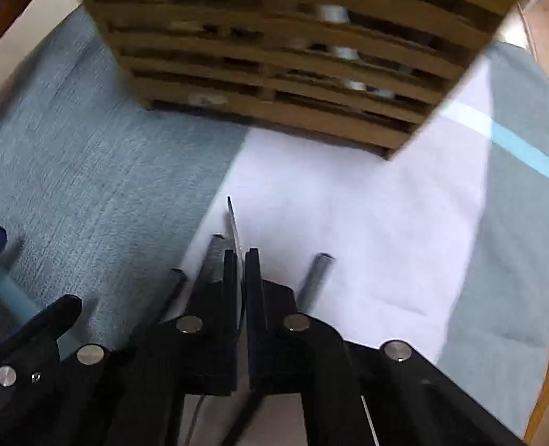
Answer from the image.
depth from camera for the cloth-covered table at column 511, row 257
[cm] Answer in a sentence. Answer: The cloth-covered table at column 511, row 257 is at a depth of 14.8 centimeters.
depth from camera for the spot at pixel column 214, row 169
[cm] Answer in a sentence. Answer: The spot at pixel column 214, row 169 is at a depth of 15.6 centimeters.
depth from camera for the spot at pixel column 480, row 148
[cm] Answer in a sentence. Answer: The spot at pixel column 480, row 148 is at a depth of 16.1 centimeters.
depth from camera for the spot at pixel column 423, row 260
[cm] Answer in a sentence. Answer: The spot at pixel column 423, row 260 is at a depth of 14.8 centimeters.
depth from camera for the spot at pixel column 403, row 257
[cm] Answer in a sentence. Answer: The spot at pixel column 403, row 257 is at a depth of 14.9 centimeters.
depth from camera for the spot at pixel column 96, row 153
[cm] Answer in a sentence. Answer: The spot at pixel column 96, row 153 is at a depth of 15.7 centimeters.
